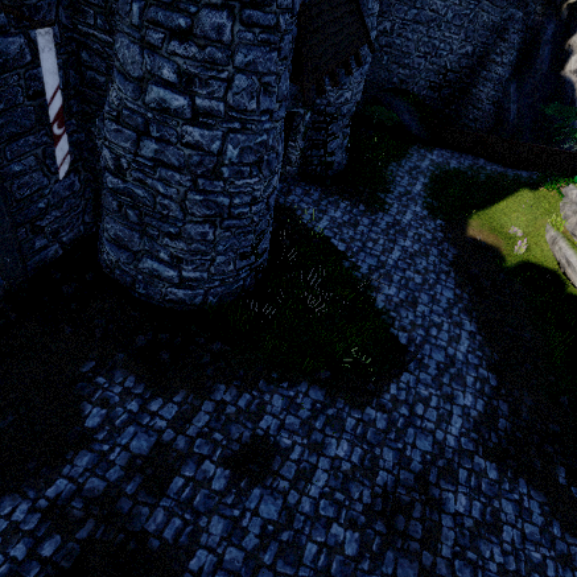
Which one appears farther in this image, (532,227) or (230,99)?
(532,227)

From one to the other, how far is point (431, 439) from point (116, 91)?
10182mm

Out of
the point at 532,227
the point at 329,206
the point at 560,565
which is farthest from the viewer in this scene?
the point at 532,227

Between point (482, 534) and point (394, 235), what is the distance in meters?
9.68

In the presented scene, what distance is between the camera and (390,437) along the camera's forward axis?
9.83m

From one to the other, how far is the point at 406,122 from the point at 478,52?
17.7 ft

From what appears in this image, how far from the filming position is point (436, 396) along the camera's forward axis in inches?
425

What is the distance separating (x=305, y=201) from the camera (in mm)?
15563

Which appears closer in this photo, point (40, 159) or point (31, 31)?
point (31, 31)

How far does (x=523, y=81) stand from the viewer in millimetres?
22181

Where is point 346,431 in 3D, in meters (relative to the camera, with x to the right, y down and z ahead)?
(1.37, 3.24, 9.72)

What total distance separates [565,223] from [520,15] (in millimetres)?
12189

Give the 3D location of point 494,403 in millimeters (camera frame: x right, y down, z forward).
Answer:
(5581, 3077, 11090)

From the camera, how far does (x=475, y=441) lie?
33.3ft

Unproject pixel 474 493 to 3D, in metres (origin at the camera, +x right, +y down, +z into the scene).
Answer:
(4.15, 4.51, 9.22)

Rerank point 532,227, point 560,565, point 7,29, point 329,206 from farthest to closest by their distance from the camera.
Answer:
point 532,227
point 329,206
point 560,565
point 7,29

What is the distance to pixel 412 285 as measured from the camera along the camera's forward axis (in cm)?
1353

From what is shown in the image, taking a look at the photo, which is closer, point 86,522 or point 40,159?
point 86,522

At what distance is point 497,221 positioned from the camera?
1761cm

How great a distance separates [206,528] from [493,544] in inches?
225

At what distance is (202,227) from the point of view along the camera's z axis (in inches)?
377

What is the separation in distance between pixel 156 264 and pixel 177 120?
369cm

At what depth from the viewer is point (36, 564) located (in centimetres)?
712
